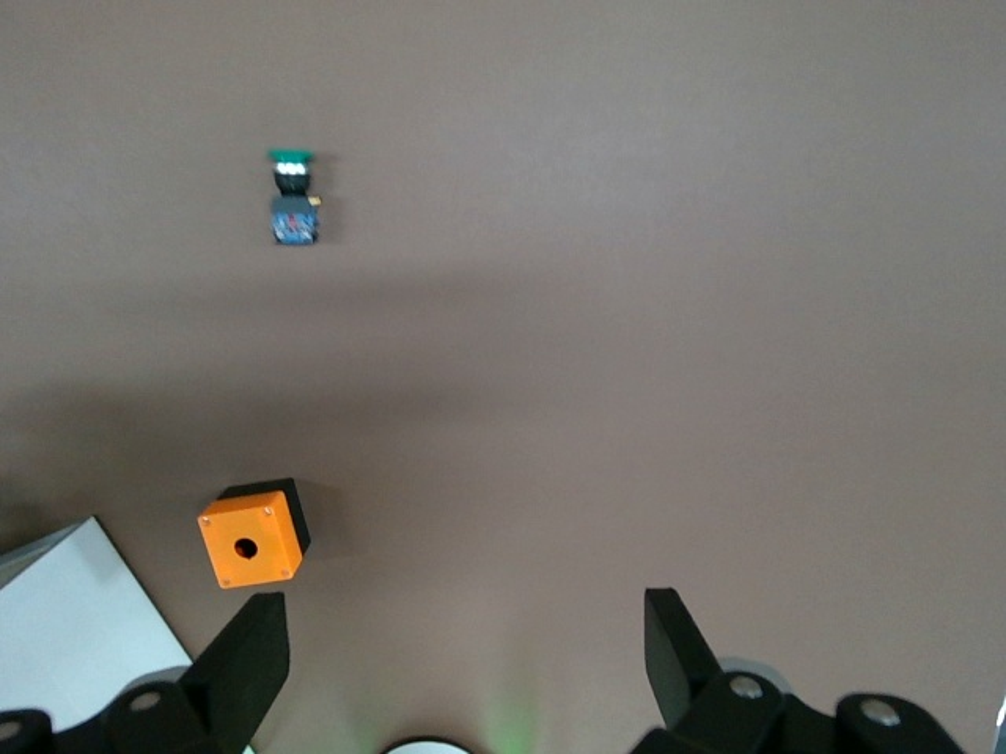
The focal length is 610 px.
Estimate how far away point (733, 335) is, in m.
0.589
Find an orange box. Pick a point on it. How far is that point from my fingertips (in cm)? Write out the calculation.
Where the fingertips would meet: pixel (466, 600), depth ≈ 16.4 cm
Orange box: pixel (257, 538), depth ≈ 56.6 cm
Ahead = object depth − fingertip depth = 56.6 − 16.4 = 40.2 cm
Right of the fingertips ≈ -22.3 cm
Down from the fingertips ≈ 8.9 cm
Total distance = √(ahead² + right² + down²) = √(40.2² + (-22.3)² + 8.9²) = 46.8 cm
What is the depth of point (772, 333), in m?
0.589
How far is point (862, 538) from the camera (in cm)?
65.2
